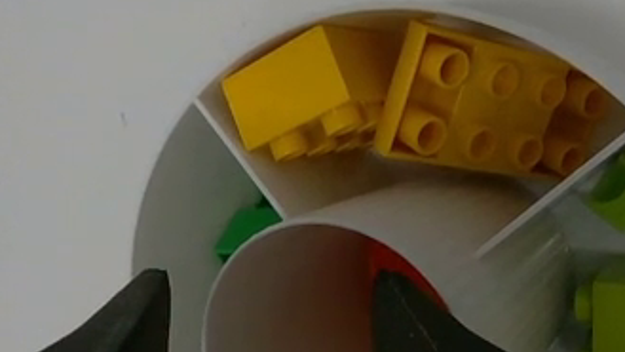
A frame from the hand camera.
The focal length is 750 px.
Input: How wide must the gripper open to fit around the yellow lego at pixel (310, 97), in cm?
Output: around 4.0 centimetres
